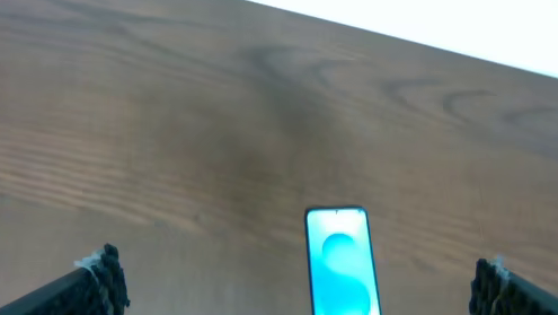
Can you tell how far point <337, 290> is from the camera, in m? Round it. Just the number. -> 0.40
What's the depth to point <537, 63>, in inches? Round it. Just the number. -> 23
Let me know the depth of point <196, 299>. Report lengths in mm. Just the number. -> 381
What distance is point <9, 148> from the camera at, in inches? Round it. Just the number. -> 16
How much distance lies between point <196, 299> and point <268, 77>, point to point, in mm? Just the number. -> 292
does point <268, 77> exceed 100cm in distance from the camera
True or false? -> false
